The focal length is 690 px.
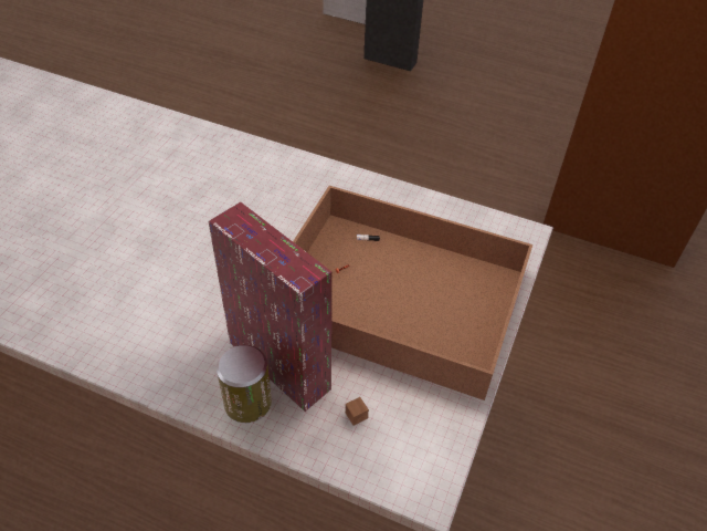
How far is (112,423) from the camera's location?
197.5cm

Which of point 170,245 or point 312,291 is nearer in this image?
point 312,291

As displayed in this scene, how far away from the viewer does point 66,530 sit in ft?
5.809

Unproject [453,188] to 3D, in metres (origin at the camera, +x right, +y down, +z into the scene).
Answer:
(0.389, -0.298, 2.686)

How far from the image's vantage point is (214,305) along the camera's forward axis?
1.228 metres

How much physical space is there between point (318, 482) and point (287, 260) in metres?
0.344

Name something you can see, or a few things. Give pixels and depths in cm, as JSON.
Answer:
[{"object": "can", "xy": [244, 383], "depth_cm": 99.5}, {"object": "block", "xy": [356, 410], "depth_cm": 106.4}, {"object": "box", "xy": [275, 302], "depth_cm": 94.4}]

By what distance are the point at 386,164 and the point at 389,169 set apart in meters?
0.036

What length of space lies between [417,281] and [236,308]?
36.5cm

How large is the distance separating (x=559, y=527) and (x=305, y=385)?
1.103 meters

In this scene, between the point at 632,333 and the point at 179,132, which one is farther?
the point at 632,333

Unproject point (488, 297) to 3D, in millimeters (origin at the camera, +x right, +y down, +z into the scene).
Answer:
(246, 57, 1254)

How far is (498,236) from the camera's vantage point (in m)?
1.258

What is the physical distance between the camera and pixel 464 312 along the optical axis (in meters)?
1.229

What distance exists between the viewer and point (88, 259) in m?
1.293

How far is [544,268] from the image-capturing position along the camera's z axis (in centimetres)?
241.8

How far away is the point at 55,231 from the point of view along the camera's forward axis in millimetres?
1338
